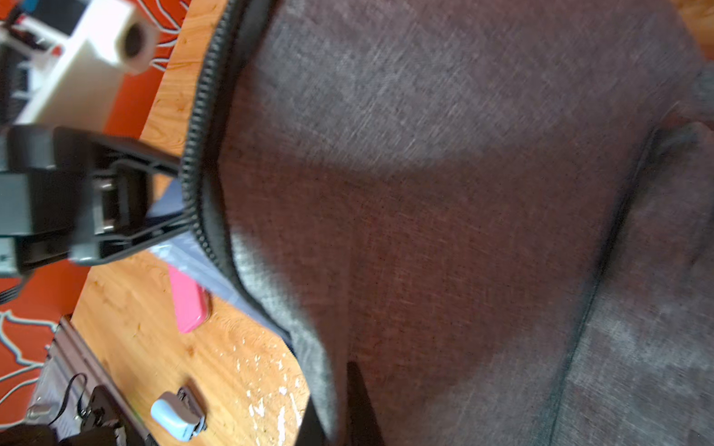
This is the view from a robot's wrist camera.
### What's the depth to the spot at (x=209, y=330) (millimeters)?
396 millimeters.

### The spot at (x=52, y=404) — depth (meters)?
0.534 meters.

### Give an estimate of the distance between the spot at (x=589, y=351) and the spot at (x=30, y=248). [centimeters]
29.4 centimeters.

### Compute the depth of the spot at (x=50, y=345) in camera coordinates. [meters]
0.585 meters.

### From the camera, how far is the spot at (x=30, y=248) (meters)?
0.135 meters.

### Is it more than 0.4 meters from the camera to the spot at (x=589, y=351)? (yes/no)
No.

